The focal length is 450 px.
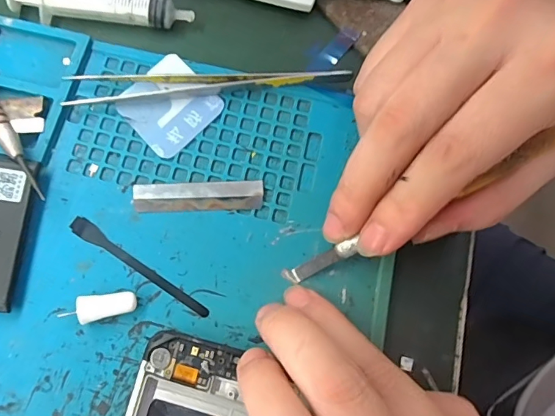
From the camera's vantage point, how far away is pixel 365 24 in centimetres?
23.3

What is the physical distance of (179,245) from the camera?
0.189m

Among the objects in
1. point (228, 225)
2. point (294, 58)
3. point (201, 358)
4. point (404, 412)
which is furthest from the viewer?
point (294, 58)

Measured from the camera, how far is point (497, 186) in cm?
18.1

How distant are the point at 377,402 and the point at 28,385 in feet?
0.426

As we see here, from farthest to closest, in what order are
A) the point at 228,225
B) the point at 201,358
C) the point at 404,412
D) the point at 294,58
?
1. the point at 294,58
2. the point at 228,225
3. the point at 201,358
4. the point at 404,412

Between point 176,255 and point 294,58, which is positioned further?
point 294,58

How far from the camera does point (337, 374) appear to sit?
5.43 inches

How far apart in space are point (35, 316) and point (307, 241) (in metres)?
0.118

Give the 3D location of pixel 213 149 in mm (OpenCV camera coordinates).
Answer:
(-30, -27, 204)

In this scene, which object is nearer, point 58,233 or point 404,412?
point 404,412

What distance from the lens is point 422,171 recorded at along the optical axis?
0.164 meters

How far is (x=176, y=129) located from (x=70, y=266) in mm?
77

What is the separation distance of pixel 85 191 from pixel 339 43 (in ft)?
0.470

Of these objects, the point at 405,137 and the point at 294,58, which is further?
the point at 294,58

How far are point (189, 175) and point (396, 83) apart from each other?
0.093 m

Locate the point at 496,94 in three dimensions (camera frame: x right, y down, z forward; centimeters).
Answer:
(7.0, -3.7, 15.7)

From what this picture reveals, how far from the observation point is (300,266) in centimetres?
19.2

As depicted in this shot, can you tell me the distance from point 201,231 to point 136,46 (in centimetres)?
10.1

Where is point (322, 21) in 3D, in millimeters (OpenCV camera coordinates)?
(22, -95, 233)

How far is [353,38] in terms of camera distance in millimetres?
230

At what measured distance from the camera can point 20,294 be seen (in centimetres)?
17.3

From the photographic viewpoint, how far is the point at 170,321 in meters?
0.180
